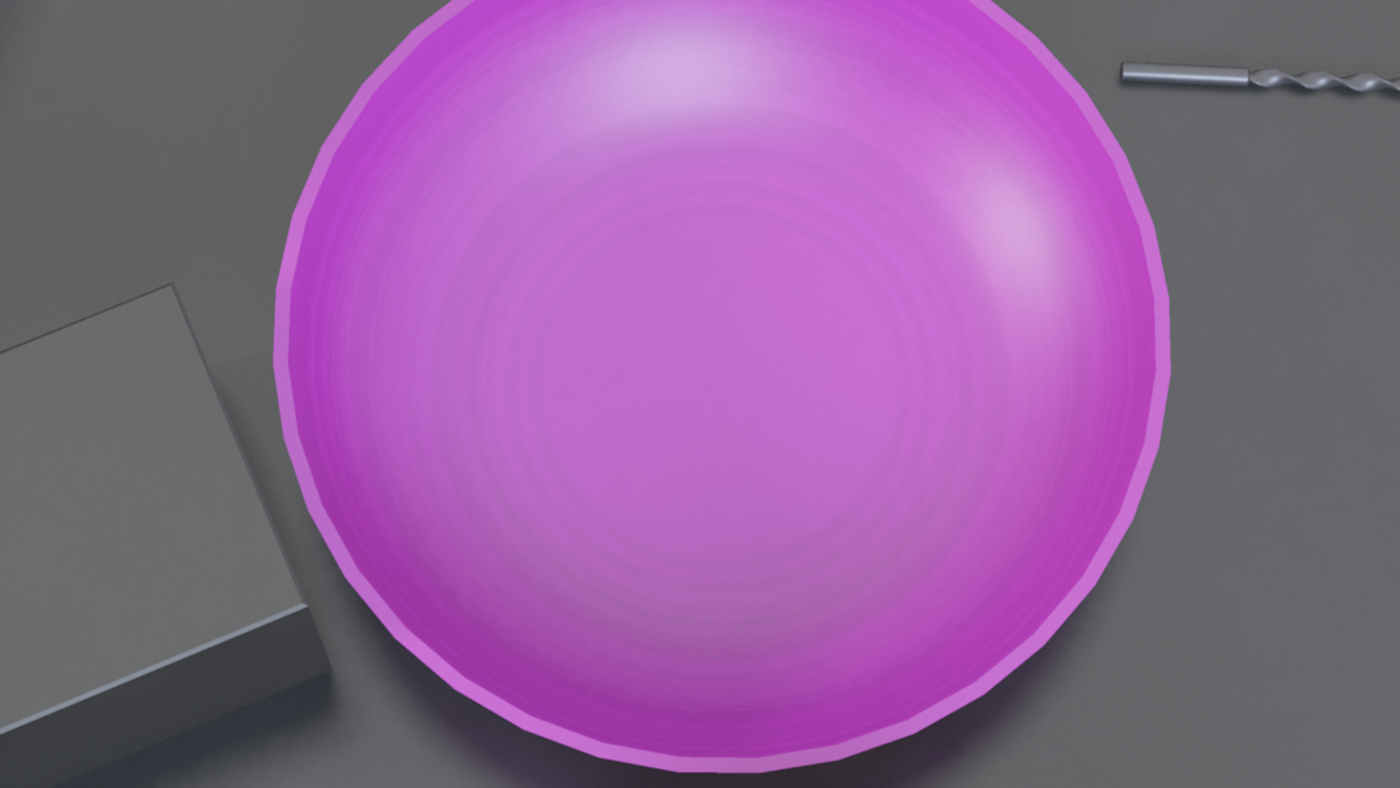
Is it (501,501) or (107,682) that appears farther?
(501,501)

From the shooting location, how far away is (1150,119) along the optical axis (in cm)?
90.8

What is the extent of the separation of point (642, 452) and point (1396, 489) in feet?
0.534

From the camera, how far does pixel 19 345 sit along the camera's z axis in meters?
0.829

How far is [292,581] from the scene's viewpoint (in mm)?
815

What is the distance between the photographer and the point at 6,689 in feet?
2.654

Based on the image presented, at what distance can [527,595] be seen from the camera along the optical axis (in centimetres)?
86.6

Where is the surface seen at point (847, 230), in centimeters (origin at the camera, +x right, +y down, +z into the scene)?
(3.2, -3.6, 89.6)

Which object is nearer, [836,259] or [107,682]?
[107,682]

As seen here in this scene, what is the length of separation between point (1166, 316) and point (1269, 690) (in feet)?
0.284

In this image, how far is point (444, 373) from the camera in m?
0.881

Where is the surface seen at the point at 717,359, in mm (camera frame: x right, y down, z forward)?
(4, -7, 888)

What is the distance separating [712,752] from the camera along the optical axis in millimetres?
830

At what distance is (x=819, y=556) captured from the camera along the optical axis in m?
0.876

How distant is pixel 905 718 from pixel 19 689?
6.95 inches

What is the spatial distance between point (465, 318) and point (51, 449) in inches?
4.15

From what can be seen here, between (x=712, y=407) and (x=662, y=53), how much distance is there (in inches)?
3.07

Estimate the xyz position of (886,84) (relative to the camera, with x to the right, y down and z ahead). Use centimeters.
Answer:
(4.0, -6.7, 89.0)

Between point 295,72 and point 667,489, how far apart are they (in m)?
0.127

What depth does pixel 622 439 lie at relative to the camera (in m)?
0.883

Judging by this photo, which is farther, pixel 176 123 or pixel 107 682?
pixel 176 123
